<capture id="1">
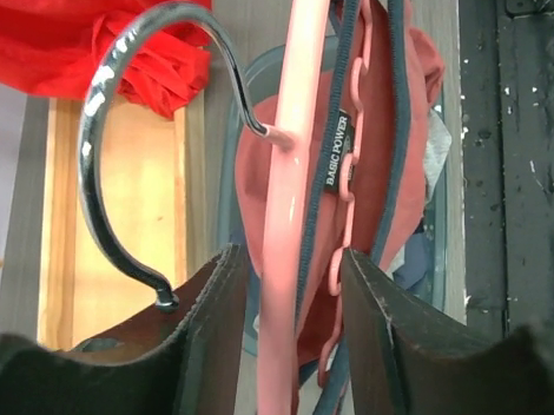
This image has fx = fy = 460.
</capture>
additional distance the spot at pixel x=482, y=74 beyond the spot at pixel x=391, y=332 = 18.0 inches
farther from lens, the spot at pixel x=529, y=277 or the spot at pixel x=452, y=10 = the spot at pixel x=452, y=10
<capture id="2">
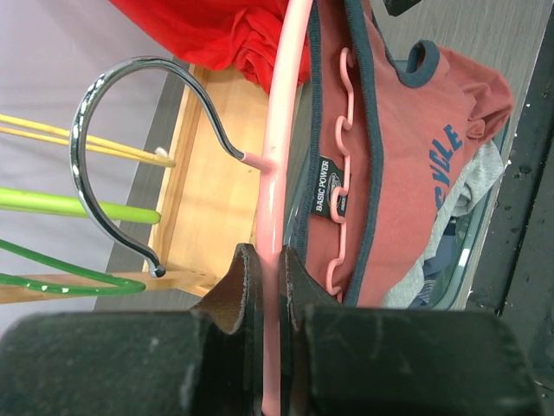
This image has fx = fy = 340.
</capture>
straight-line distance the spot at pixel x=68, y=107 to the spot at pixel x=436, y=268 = 26.3 inches
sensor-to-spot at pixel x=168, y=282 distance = 20.8 inches
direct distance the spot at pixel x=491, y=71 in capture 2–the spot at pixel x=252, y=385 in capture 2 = 18.5 inches
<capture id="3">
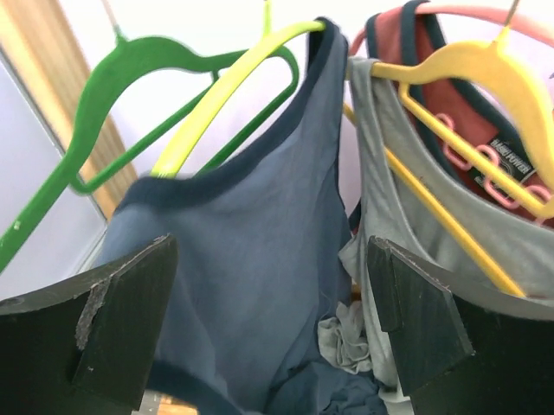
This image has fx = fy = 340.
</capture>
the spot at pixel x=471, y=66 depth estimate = 8.2 inches
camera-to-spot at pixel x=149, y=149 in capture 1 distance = 27.0 inches
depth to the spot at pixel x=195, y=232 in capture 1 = 24.0 inches
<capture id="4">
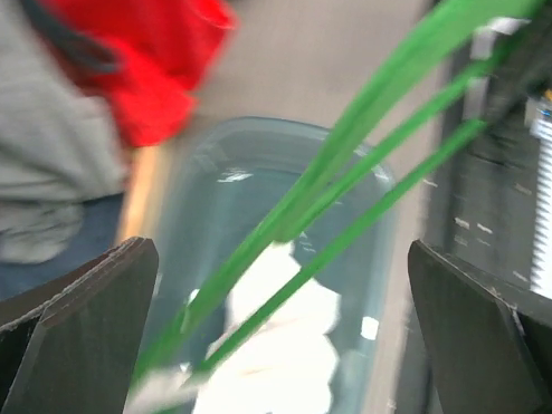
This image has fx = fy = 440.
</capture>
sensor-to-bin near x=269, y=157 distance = 22.2 inches
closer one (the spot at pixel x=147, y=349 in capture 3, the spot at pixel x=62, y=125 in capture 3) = the spot at pixel x=147, y=349 in capture 3
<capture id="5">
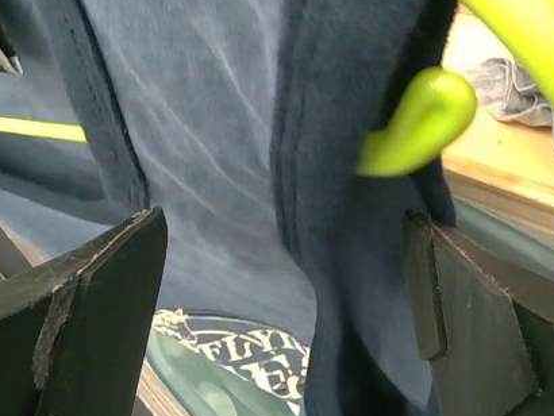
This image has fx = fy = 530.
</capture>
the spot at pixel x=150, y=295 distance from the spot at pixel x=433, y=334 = 2.8 inches
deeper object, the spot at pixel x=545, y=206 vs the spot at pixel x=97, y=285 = the spot at pixel x=545, y=206
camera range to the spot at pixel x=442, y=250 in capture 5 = 4.7 inches
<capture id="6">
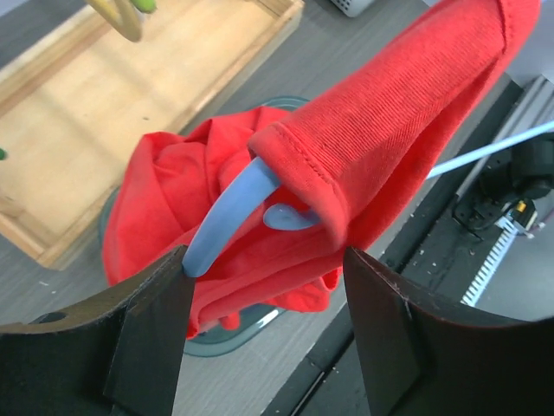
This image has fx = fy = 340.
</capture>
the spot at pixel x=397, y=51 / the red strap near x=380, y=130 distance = 1.1 inches
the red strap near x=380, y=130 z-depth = 4.5 inches
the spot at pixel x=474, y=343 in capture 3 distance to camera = 2.8 inches
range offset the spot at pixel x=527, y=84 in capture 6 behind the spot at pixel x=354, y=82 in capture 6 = 23.3 inches
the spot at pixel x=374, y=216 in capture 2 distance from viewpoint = 9.6 inches
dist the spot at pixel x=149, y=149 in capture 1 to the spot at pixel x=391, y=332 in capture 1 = 25.6 inches
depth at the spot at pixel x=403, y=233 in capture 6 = 22.5 inches
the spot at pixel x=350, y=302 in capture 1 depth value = 4.7 inches
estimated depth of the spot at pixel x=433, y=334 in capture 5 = 5.0 inches
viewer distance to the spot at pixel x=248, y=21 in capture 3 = 17.8 inches
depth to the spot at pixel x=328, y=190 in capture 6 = 4.6 inches
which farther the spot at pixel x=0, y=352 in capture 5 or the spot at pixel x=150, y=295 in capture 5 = the spot at pixel x=150, y=295 in capture 5
